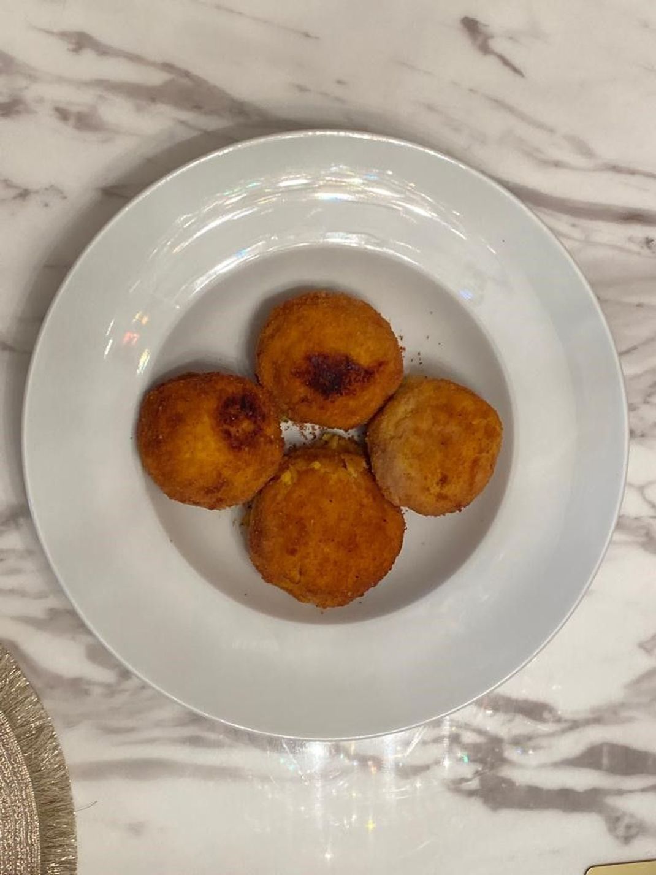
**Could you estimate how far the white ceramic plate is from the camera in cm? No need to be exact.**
Approximately 47 centimeters.

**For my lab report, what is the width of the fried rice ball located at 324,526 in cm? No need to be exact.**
Approximately 6 centimeters.

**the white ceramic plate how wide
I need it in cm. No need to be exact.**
Approximately 24 centimeters.

